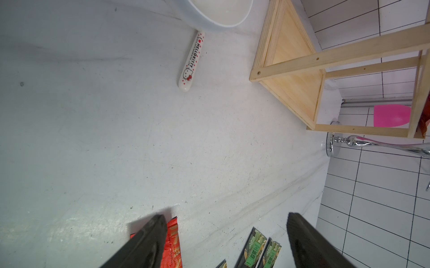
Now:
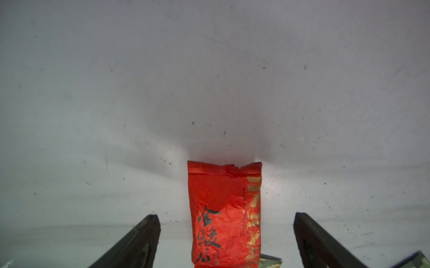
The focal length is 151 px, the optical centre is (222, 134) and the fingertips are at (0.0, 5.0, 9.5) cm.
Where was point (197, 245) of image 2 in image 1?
out of view
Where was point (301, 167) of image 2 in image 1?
[196, 209]
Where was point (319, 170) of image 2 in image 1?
[205, 207]
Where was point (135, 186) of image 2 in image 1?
out of view
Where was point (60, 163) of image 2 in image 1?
out of view
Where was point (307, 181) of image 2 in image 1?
[201, 216]
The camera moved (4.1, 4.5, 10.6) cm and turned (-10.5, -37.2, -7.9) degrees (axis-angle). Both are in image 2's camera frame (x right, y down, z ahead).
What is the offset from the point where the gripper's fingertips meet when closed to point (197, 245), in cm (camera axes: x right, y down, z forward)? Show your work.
Match in image 1: out of view, so can't triangulate
Depth ≈ 11.6 cm
Right of the camera ≈ -1.9 cm
Down from the camera ≈ 8.0 cm
From the fingertips = (right, down, depth) − fingertips = (-1.9, 8.0, 11.6) − (0.0, 5.0, 9.5) = (-1.9, 3.0, 2.1) cm
Between the fingers? no
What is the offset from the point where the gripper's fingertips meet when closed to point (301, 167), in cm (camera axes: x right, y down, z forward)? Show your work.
Match in image 1: (196, 209)
Lens distortion: small, but non-square pixels can throw off triangulation
Depth ≈ 12.3 cm
Right of the camera ≈ 6.4 cm
Down from the camera ≈ 2.5 cm
From the fingertips = (right, down, depth) − fingertips = (6.4, 2.5, 12.3) − (0.0, 5.0, 9.5) = (6.4, -2.5, 2.8) cm
Between the fingers? no
